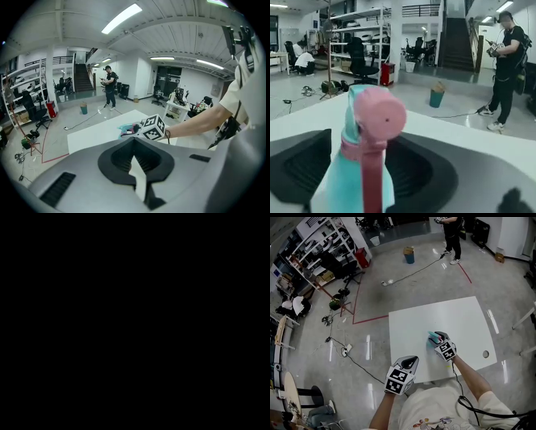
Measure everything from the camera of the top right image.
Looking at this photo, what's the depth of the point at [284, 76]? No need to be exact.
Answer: 2.6 m
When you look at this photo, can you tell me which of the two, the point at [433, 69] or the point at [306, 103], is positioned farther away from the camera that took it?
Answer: the point at [433, 69]
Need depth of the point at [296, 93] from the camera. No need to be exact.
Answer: 1.9 m
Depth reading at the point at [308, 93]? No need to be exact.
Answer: 1.9 m
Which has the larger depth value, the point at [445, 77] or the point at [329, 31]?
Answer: the point at [445, 77]
